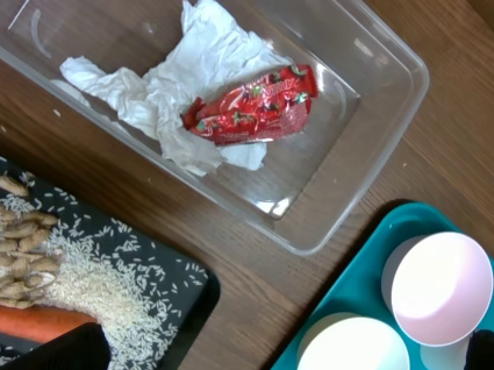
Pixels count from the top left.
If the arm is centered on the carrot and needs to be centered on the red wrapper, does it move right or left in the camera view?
right
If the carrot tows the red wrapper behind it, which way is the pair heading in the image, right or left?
left
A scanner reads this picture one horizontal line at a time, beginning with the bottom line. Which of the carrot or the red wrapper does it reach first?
the carrot
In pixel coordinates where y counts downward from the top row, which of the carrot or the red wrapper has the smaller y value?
the red wrapper
